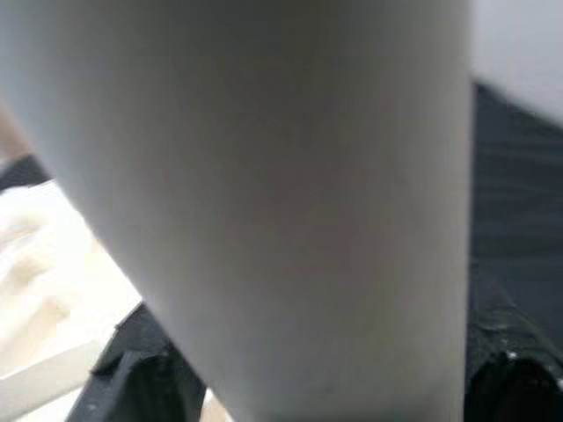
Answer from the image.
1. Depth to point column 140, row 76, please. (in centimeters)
3.5 centimetres
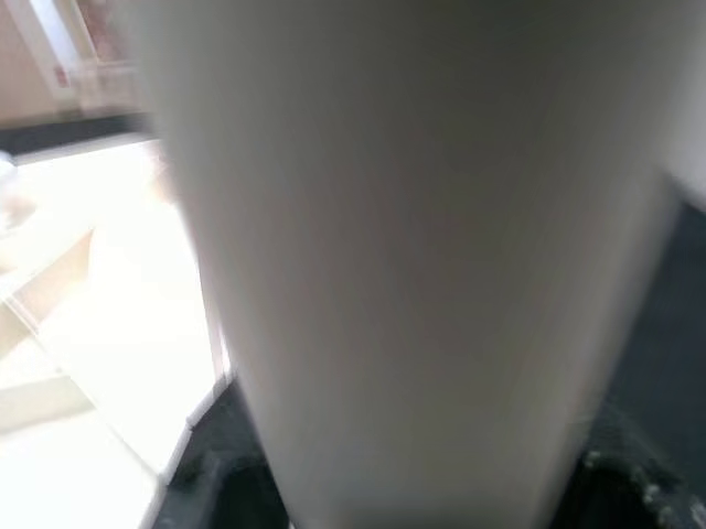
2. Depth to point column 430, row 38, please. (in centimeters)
3.5 centimetres
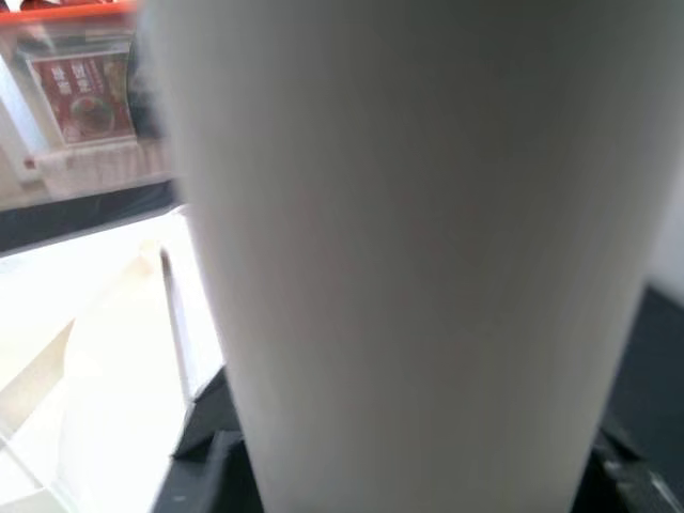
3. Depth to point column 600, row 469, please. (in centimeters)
6.3 centimetres
